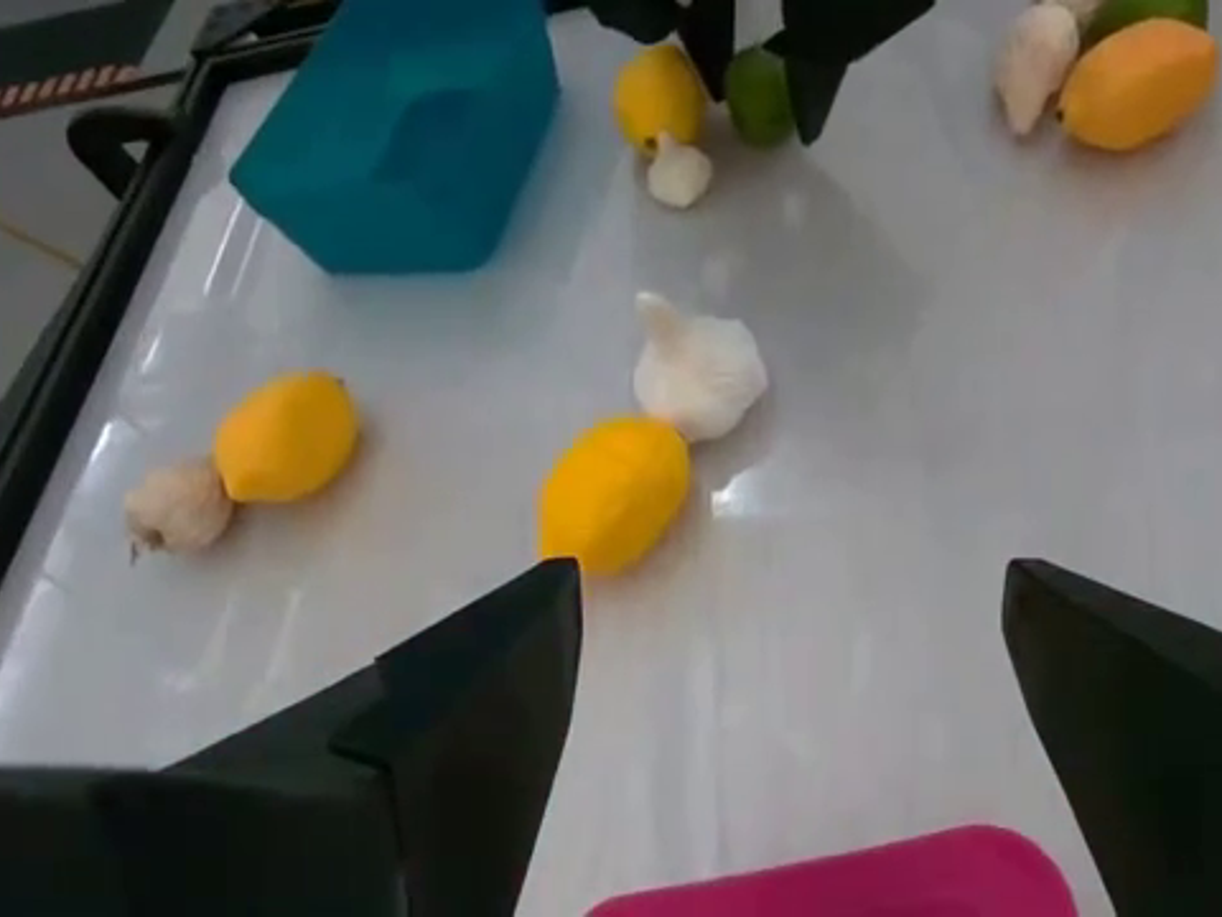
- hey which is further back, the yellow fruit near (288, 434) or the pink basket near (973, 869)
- the yellow fruit
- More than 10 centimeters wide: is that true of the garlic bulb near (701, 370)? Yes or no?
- no
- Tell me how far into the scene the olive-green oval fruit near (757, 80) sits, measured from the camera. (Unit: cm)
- around 43.3 centimeters
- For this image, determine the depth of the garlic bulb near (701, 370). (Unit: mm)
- around 333 millimeters
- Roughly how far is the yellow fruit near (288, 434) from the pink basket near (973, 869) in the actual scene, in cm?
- around 30.8 centimeters
